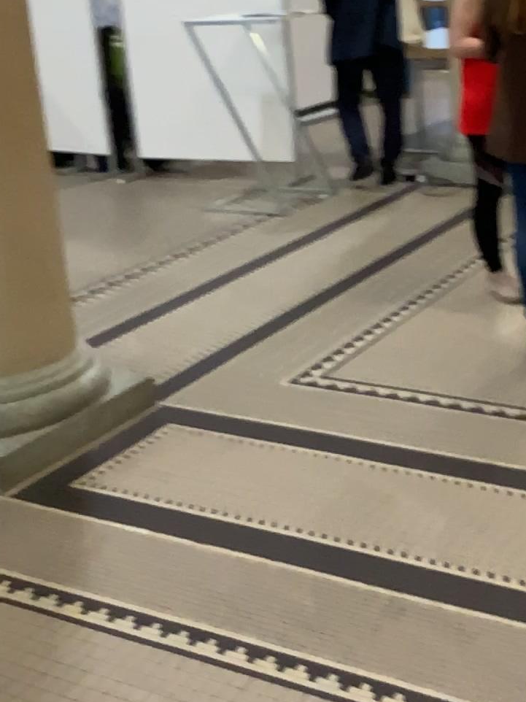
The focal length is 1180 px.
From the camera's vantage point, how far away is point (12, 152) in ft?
11.7

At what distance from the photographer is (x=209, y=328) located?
4.78 meters

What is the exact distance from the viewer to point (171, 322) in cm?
486

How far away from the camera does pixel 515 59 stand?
149 inches

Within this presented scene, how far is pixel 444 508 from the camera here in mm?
3233

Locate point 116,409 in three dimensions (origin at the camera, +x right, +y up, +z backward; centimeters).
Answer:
(-48, -19, -400)

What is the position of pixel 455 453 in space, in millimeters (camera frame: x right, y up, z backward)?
(584, -311, -3557)

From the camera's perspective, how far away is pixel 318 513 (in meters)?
3.27

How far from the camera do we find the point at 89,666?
2.71 m

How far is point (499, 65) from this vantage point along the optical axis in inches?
152

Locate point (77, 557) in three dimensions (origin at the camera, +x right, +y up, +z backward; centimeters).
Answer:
(-48, -54, -317)

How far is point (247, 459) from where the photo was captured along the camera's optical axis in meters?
3.64
